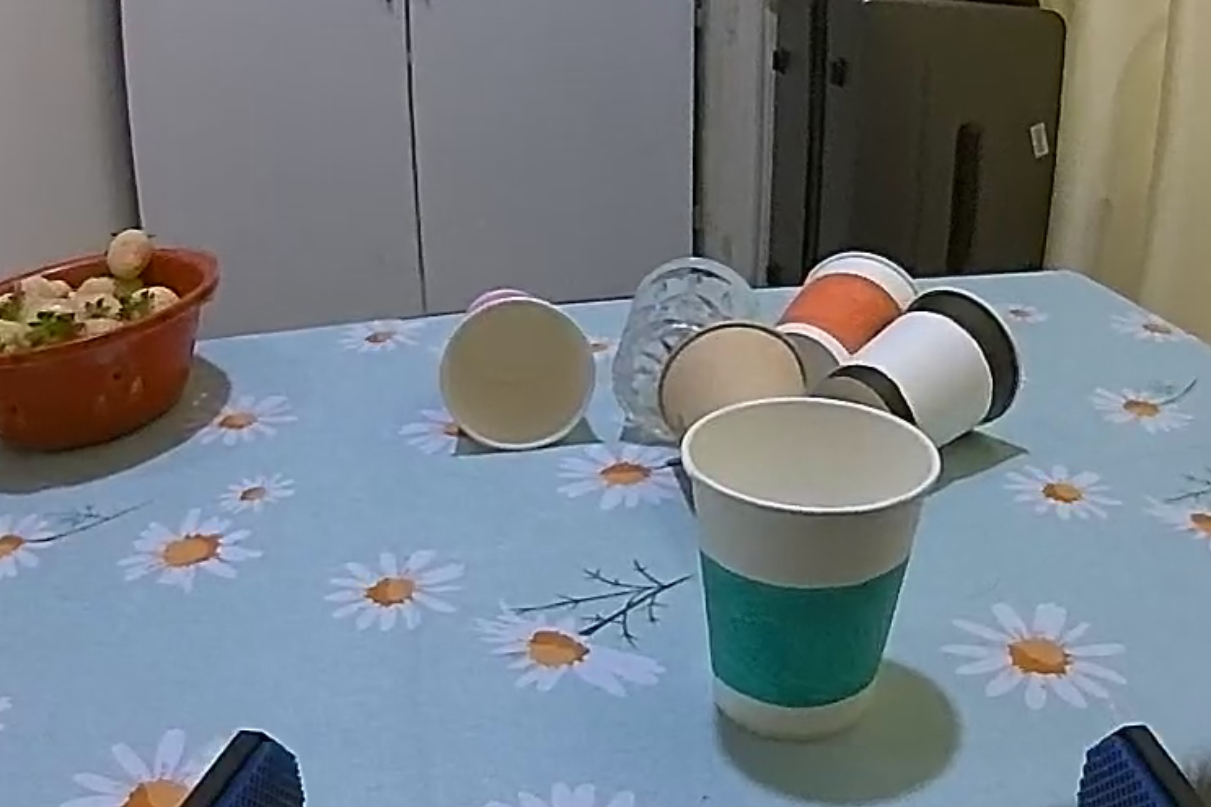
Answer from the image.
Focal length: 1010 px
<question>Which half of the photo, right or left, would you crop off to keep the part of the red bowl located at (72, 393)?</question>
<answer>Right</answer>
<question>Viewed in portrait after an anticlockwise quarter-turn, does the teal-banded cup lie toward the top or bottom?</question>
<answer>Top</answer>
